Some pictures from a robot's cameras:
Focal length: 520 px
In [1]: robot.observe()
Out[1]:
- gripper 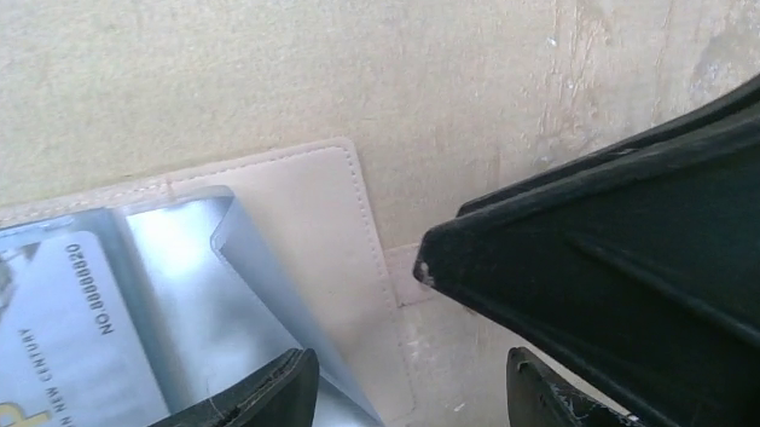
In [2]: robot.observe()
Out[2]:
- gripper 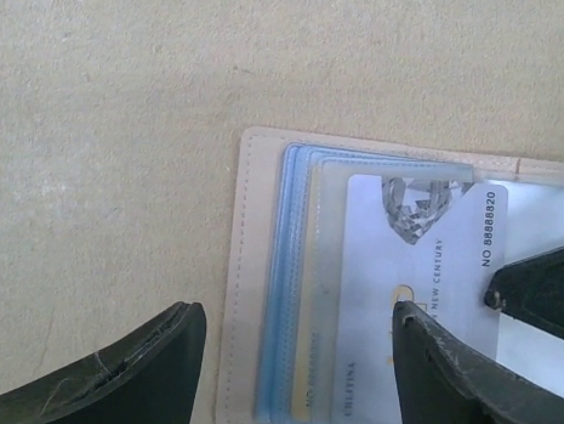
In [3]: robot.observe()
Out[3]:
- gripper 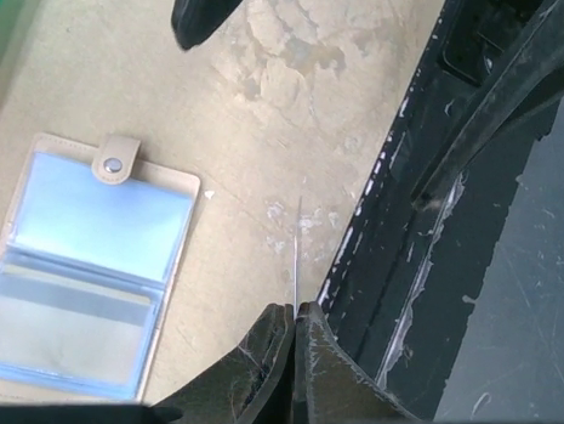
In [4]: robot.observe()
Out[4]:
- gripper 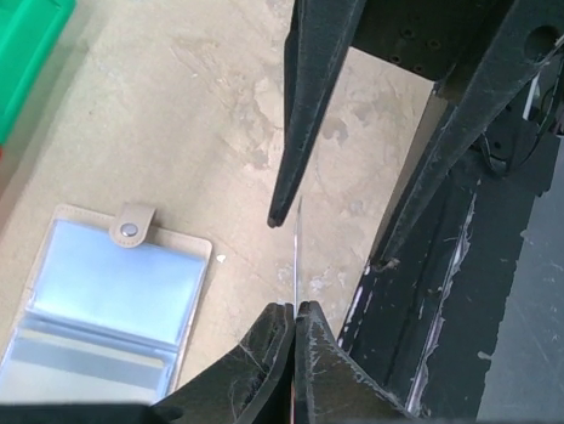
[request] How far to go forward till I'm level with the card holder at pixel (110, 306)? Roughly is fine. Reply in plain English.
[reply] Approx. 104 mm.
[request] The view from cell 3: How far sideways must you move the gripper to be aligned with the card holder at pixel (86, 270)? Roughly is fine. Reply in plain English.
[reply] That's 138 mm left.
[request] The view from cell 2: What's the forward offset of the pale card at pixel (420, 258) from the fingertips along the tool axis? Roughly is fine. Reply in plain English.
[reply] Approximately 37 mm.
